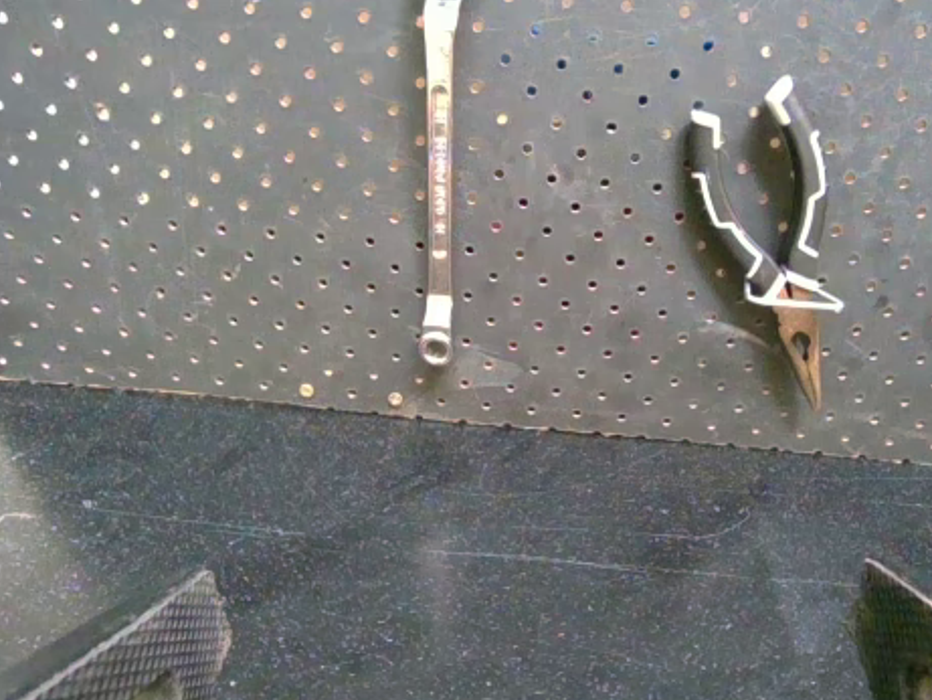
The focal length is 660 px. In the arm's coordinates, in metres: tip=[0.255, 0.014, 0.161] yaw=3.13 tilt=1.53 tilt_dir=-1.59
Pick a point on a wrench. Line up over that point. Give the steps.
Wrench: pixel (437, 181)
Where the gripper would land: below the image
Gap right in the image ≈ -0.058 m
Gap up in the image ≈ 0.250 m
Image right, in the arm's axes = (cos(yaw), sin(yaw)) = (cos(3.13), sin(3.13)) = (-1.000, 0.012)
Image up, in the arm's axes = (-sin(yaw), cos(yaw)) = (-0.012, -1.000)
Move = gap right * image right + gap up * image up = -0.058 * (-1.000, 0.012) + 0.250 * (-0.012, -1.000) = (0.055, -0.251) m
Goal = tip + move = (0.255, 0.014) + (0.055, -0.251) = (0.310, -0.237) m
Length of the move = sqrt(0.055^2 + (-0.251)^2) = 0.257 m
Lined up to begin with (within 0.02 m)? 0.257 >= 0.02, so no
